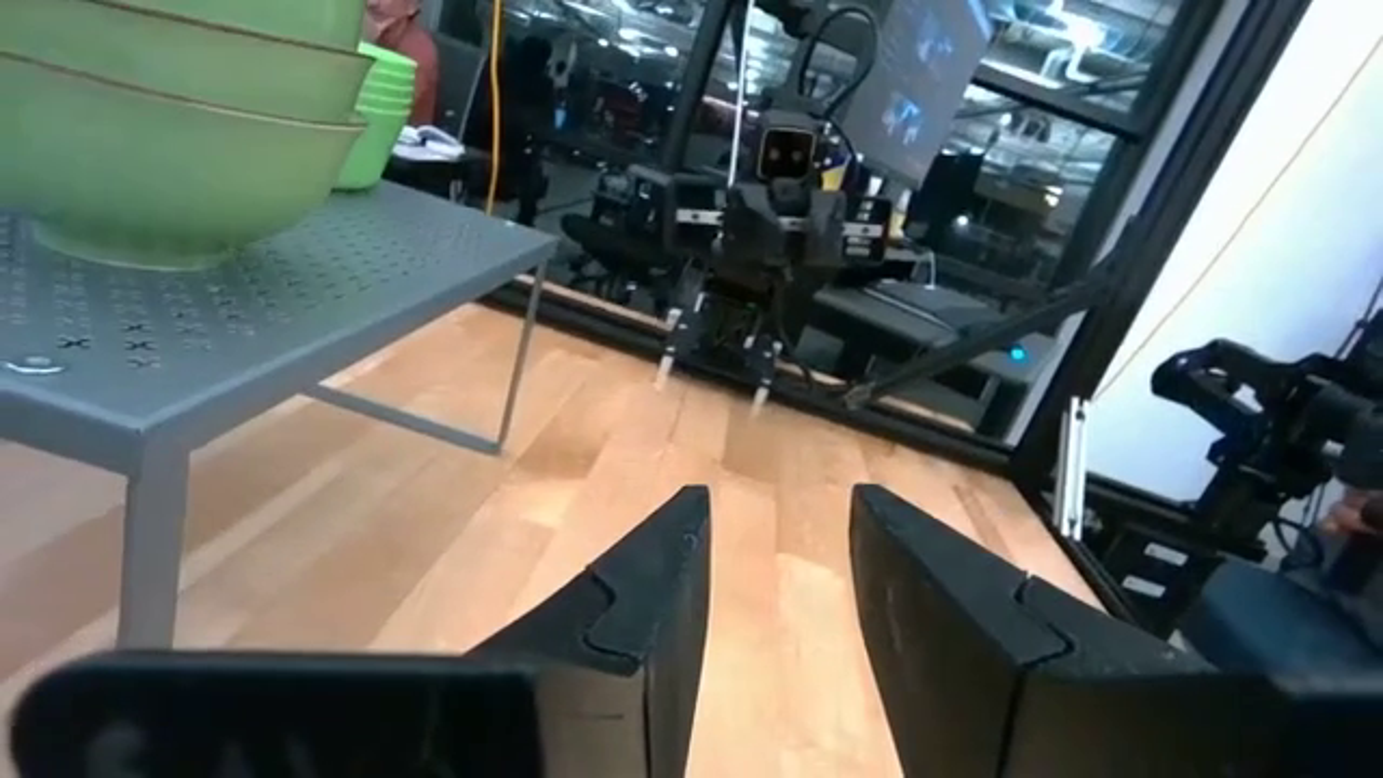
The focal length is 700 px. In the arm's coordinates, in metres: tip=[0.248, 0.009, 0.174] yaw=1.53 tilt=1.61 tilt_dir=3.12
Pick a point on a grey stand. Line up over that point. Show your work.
Grey stand: pixel (152, 357)
Where the gripper would land: below the image
Gap right in the image ~ -0.133 m
Gap up in the image ~ 0.058 m
Image right, in the arm's axes = (cos(yaw), sin(yaw)) = (cos(1.53), sin(1.53)) = (0.041, 0.999)
Image up, in the arm's axes = (-sin(yaw), cos(yaw)) = (-0.999, 0.041)
Move = gap right * image right + gap up * image up = -0.133 * (0.041, 0.999) + 0.058 * (-0.999, 0.041) = (-0.063, -0.130) m
Target = tip + move = (0.248, 0.009) + (-0.063, -0.130) = (0.185, -0.121) m
Length of the move = sqrt((-0.063)**2 + (-0.130)**2) = 0.144 m
Already lined up (within 0.02 m)? 0.144 >= 0.02, so no
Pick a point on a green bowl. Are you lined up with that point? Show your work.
Green bowl: pixel (156, 180)
Where the gripper would land: below the image
Gap right in the image ~ -0.161 m
Gap up in the image ~ 0.092 m
Image right, in the arm's axes = (cos(yaw), sin(yaw)) = (cos(1.53), sin(1.53)) = (0.041, 0.999)
Image up, in the arm's axes = (-sin(yaw), cos(yaw)) = (-0.999, 0.041)
Move = gap right * image right + gap up * image up = -0.161 * (0.041, 0.999) + 0.092 * (-0.999, 0.041) = (-0.099, -0.157) m
Target = tip + move = (0.248, 0.009) + (-0.099, -0.157) = (0.149, -0.148) m
Length of the move = sqrt((-0.099)**2 + (-0.157)**2) = 0.186 m
Lined up (within 0.02 m)? 0.186 >= 0.02, so no
